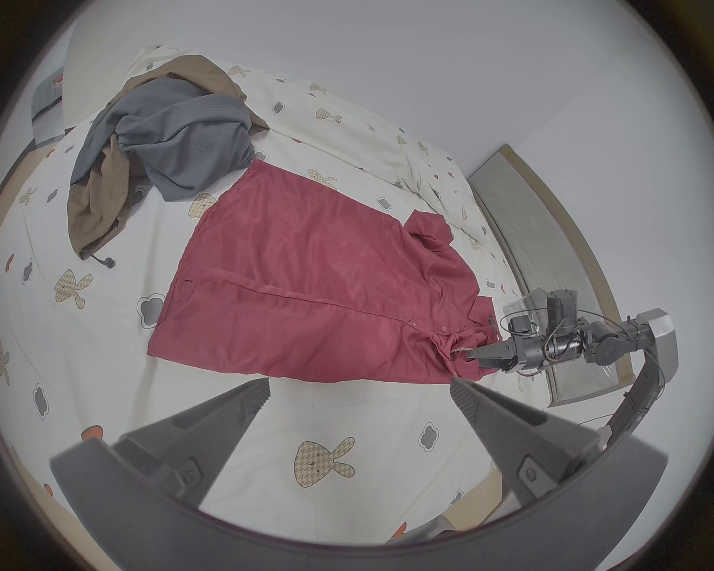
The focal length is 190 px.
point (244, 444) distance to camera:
15 centimetres
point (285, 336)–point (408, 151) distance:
80 centimetres
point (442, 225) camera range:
41 centimetres
